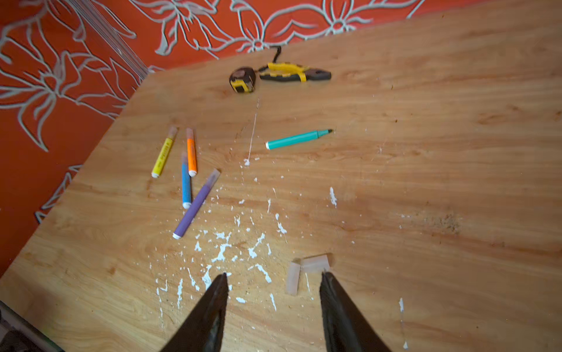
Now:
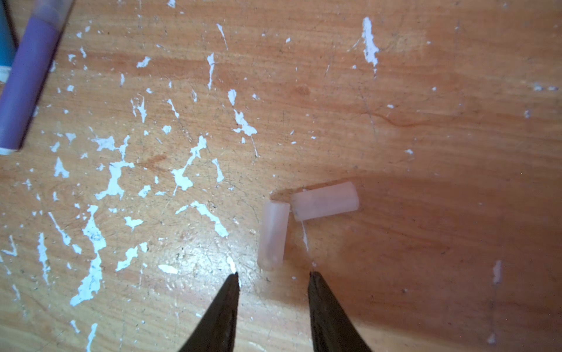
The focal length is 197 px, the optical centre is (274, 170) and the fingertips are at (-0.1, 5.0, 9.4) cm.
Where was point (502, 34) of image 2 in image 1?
[384, 194]
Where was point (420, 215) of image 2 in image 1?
[360, 272]
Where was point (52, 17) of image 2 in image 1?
[209, 184]
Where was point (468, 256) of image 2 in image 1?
[386, 295]
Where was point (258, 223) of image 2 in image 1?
[285, 275]
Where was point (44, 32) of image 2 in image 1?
[205, 189]
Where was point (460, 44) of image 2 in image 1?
[368, 198]
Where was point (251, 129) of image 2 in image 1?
[284, 230]
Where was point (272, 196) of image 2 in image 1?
[292, 261]
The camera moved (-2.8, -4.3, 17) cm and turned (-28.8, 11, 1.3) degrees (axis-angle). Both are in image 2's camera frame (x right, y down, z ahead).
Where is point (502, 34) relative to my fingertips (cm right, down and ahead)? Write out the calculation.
Same point in image 1: (384, 194)
Lens distortion: small
Corrected for the turn = (384, 194) rotated by (28.8, -11, -1.3) degrees = (343, 91)
Parallax in x = 343 - 502 = -159 px
Pixels from centre = 343 - 274 = 69 px
Depth = (focal length * move right - pixels from centre * move ahead) / parallax = (197 * (-2.8) - 69 * 17) / (-159) = (-551.6 - 1173) / (-159) = -1724.6 / (-159) = 10.8 cm
Right of the camera ~ 12.6 cm
Down from the camera ~ -7.0 cm
Offset = (right, down, depth) - fingertips = (12.6, -7.0, 10.8) - (-0.1, 5.0, 9.4) = (12.7, -12.0, 1.4) cm
Is that point where the fingertips would close? no
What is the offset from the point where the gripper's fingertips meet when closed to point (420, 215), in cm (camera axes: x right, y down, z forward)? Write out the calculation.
Same point in image 1: (360, 272)
Lens distortion: small
Corrected for the turn = (360, 272) rotated by (28.8, -11, -1.3) degrees = (312, 161)
Parallax in x = 312 - 420 = -108 px
Pixels from centre = 312 - 274 = 38 px
Depth = (focal length * move right - pixels from centre * move ahead) / parallax = (197 * (-2.8) - 38 * 17) / (-108) = (-551.6 - 646) / (-108) = -1197.6 / (-108) = 11.1 cm
Right of the camera ~ 8.3 cm
Down from the camera ~ 2.4 cm
Offset = (right, down, depth) - fingertips = (8.3, 2.4, 11.1) - (-0.1, 5.0, 9.4) = (8.4, -2.6, 1.7) cm
Is that point where the fingertips would close? no
